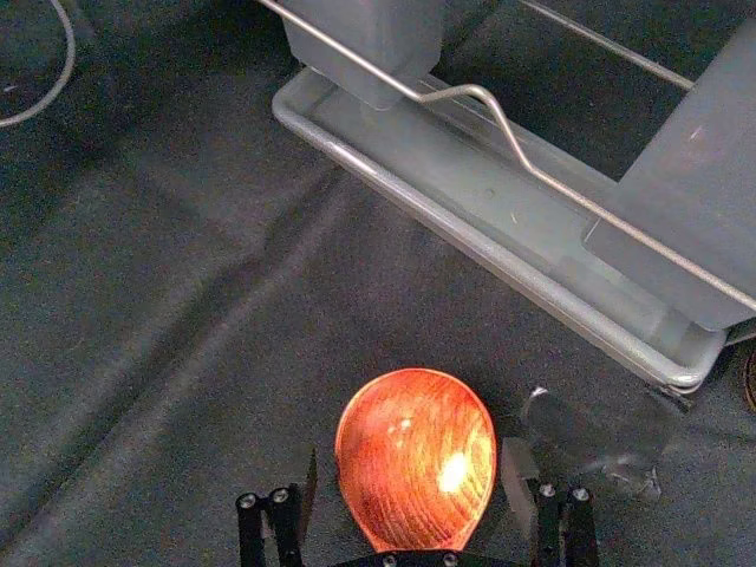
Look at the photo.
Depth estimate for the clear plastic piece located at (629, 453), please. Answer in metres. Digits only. 0.190
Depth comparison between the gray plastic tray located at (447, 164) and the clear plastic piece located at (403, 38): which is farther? gray plastic tray
